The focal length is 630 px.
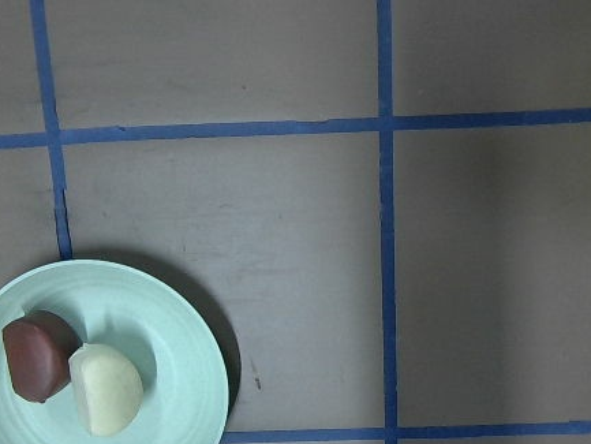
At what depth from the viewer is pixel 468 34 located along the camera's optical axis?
44.0cm

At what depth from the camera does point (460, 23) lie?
43.9cm

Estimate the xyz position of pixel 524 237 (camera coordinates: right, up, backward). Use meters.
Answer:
(0.169, -0.011, -0.459)

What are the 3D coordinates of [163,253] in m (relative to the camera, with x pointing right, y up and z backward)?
(-0.100, -0.024, -0.481)

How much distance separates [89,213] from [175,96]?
11.0 centimetres

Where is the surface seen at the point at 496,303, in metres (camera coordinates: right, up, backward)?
(0.151, -0.062, -0.468)

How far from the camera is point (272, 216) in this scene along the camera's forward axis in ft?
1.543

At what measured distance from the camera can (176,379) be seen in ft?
1.613

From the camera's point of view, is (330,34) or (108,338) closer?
(330,34)

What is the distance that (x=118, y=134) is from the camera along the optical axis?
0.469 m

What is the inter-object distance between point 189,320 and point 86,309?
8.2 cm

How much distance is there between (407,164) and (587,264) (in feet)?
0.504

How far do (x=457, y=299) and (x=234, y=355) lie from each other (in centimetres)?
17.7

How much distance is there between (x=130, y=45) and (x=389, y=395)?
0.324 meters

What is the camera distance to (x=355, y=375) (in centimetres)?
48.5

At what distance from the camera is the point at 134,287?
0.476 m

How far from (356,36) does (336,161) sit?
3.50 inches

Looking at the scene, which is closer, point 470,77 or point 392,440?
point 470,77

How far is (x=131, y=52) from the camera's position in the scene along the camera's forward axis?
45.9cm

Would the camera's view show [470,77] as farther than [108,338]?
No

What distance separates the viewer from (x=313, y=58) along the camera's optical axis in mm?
450
